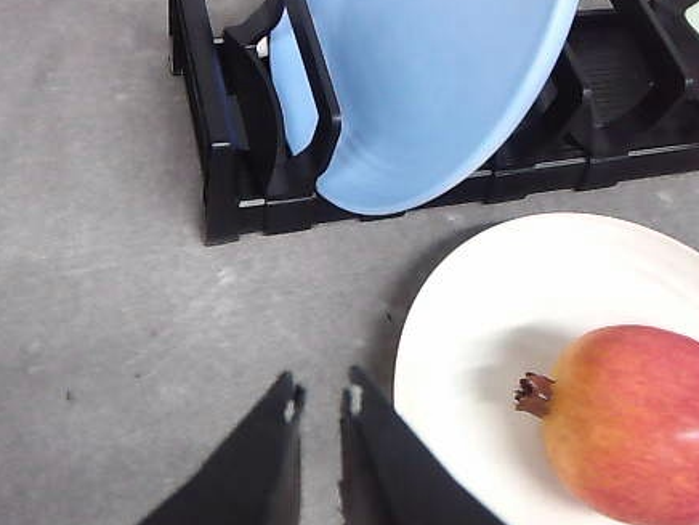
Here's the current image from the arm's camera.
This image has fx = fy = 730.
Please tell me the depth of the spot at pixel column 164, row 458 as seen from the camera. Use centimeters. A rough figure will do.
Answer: 30 cm
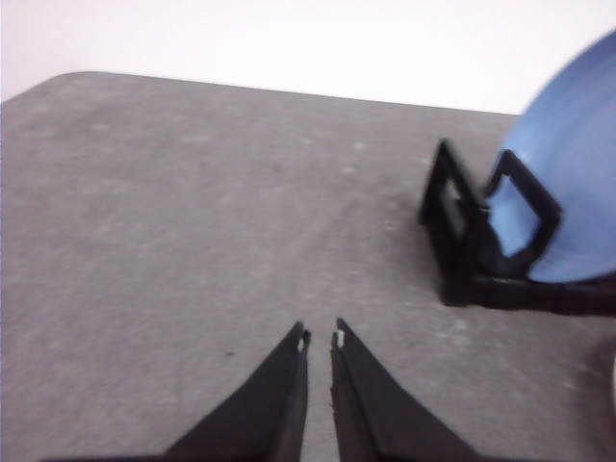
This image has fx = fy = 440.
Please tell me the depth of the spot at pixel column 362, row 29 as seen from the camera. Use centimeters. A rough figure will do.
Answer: 65 cm
